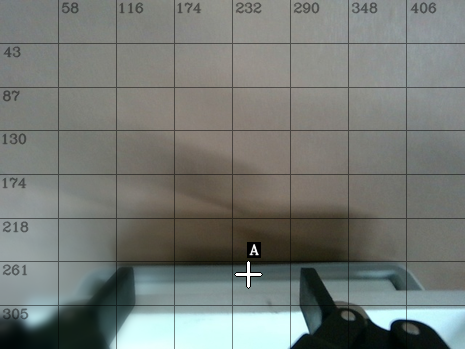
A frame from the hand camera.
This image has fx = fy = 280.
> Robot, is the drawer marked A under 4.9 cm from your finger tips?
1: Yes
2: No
2
